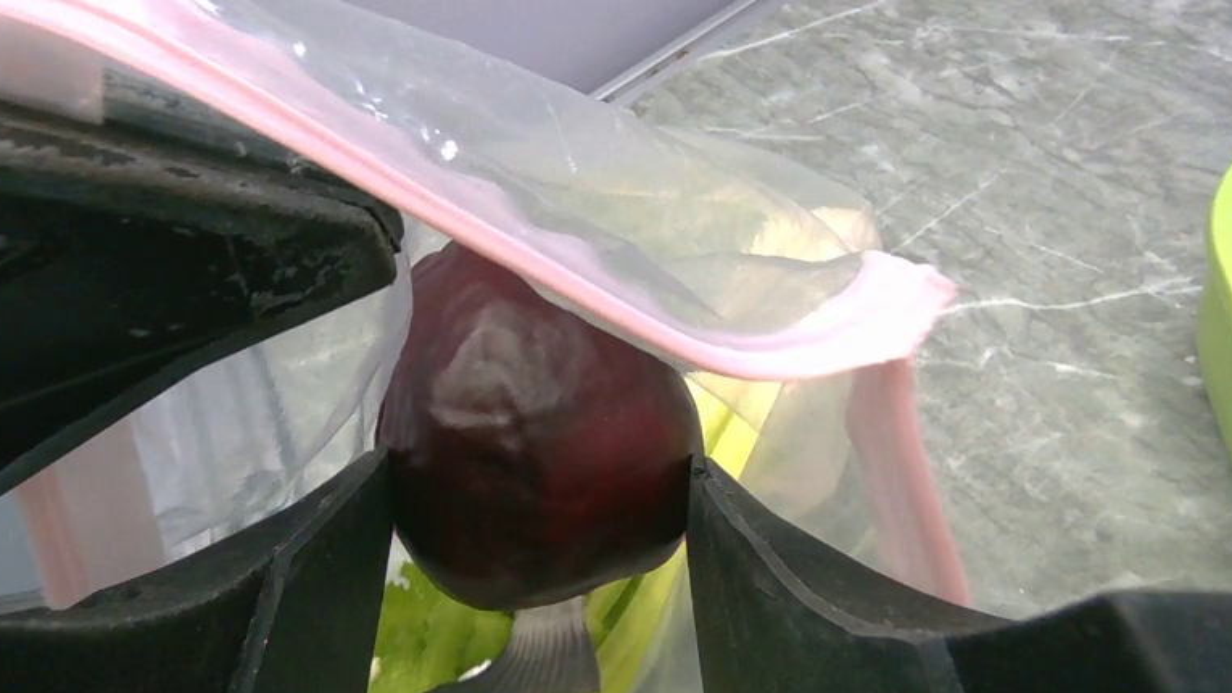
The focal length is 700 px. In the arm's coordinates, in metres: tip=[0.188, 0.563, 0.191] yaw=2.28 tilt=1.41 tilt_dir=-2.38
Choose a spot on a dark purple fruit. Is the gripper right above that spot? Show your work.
Dark purple fruit: at (538, 431)
Going straight down, the gripper lands at: (541, 471)
Error right in the picture ≈ 0.007 m
Error up in the picture ≈ -0.001 m
Picture right, in the arm's axes = (cos(yaw), sin(yaw)) = (cos(2.28), sin(2.28)) = (-0.651, 0.759)
Picture up, in the arm's axes = (-sin(yaw), cos(yaw)) = (-0.759, -0.651)
Move = error right * picture right + error up * picture up = 0.007 * (-0.651, 0.759) + (-0.001) * (-0.759, -0.651) = (-0.004, 0.006) m
Goal = tip + move = (0.188, 0.563) + (-0.004, 0.006) = (0.184, 0.569) m
Distance to move = sqrt((-0.004)^2 + 0.006^2) = 0.007 m
Lined up (within 0.02 m)? 0.007 < 0.02, so yes
